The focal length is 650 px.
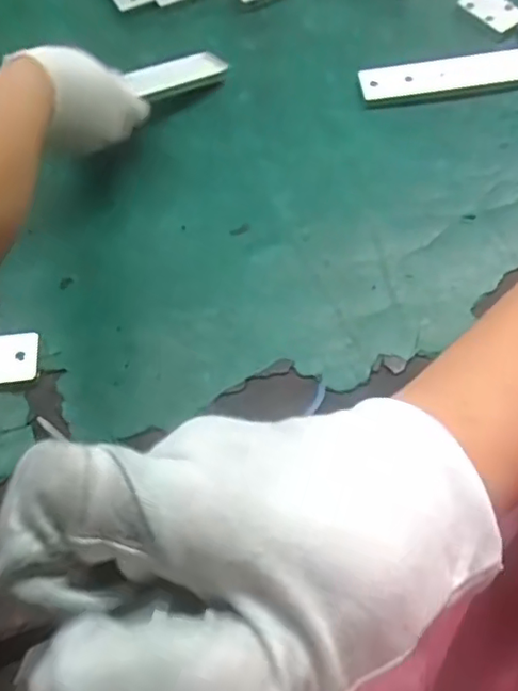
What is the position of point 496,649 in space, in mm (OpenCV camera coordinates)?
(84, 108, 237)

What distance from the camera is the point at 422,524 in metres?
0.16

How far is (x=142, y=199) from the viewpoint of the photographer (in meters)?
0.54

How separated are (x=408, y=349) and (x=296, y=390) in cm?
9.0

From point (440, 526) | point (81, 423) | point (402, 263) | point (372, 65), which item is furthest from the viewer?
point (372, 65)

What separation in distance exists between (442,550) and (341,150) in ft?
1.49

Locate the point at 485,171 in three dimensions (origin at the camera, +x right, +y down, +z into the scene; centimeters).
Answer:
(19.6, -15.1, 55.3)

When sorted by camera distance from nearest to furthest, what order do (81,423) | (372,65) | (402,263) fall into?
(81,423)
(402,263)
(372,65)

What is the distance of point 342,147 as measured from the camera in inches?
21.98

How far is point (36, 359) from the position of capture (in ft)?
1.56

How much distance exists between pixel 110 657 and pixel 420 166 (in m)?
0.51

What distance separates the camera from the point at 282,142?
0.57m

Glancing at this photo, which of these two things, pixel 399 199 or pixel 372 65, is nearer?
pixel 399 199

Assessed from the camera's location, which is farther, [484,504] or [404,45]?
[404,45]

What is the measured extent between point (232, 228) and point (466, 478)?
1.269 feet

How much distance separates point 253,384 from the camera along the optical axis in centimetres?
47.1

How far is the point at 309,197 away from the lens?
540mm

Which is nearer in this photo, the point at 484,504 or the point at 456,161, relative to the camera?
the point at 484,504

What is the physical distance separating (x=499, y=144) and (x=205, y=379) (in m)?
0.33

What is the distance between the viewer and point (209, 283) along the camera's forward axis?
506 mm

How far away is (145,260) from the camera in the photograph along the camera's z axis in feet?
1.71

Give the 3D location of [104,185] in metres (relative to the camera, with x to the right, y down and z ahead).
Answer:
(-0.129, -0.135, 0.540)

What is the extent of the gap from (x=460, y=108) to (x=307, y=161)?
152 mm
